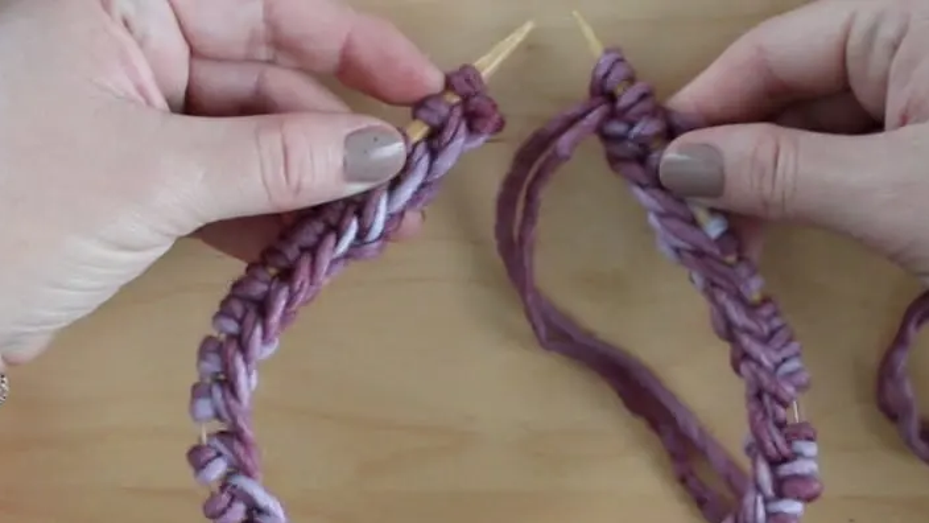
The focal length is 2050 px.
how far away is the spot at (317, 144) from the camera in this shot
44.8 centimeters
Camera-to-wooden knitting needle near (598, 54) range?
48.4 centimeters
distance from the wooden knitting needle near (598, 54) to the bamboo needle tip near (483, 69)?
3.3 centimeters
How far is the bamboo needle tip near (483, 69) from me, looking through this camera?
46.5 centimeters
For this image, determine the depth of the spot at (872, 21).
46.0 centimeters
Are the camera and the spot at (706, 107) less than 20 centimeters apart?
no
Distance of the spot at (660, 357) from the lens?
50.7 centimeters
